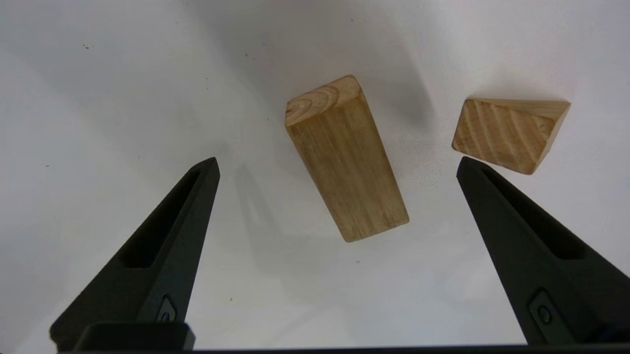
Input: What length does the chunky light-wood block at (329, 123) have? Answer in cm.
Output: About 6.4 centimetres
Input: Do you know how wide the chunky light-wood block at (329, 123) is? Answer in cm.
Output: About 2.8 centimetres
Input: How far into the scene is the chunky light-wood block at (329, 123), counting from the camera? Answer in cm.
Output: About 10.8 centimetres
